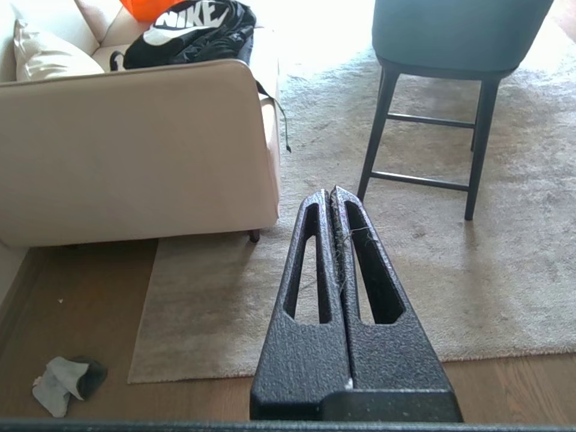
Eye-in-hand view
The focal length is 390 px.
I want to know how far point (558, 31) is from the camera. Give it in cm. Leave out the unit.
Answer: 199.6
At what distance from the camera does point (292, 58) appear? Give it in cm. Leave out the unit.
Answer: 205.1
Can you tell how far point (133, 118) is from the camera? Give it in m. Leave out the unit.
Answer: 0.849
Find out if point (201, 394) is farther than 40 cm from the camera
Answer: yes
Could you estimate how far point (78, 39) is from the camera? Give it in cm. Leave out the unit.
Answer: 130.8
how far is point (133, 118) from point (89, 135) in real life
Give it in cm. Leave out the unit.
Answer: 12.1
